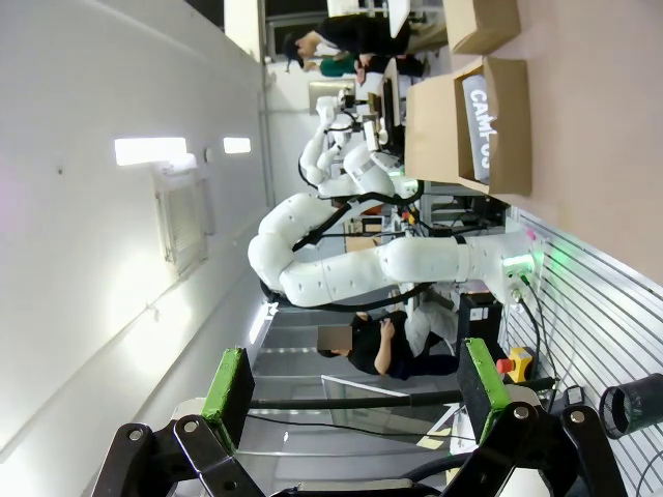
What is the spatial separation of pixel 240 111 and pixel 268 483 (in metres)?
4.217

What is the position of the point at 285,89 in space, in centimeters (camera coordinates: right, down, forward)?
(-69.2, -251.9, 531.9)

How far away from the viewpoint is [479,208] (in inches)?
96.82

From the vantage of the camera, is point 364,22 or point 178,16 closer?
point 364,22

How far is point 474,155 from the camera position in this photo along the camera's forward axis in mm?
672

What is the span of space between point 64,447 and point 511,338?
1.988 meters

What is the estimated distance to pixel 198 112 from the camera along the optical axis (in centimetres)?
319.5

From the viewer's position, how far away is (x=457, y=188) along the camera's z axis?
2259mm

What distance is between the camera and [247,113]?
4.632 m

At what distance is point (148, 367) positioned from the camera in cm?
225.8

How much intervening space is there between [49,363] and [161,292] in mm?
1171

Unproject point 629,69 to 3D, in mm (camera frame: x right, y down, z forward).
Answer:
(333, -208, 289)

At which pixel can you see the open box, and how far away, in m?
[471, 124], 0.665 m

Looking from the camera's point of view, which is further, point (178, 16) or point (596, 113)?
point (178, 16)

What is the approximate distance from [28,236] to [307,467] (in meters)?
3.238

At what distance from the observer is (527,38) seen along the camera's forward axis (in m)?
0.510

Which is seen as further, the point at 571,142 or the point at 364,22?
the point at 364,22

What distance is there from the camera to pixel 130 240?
216.8cm
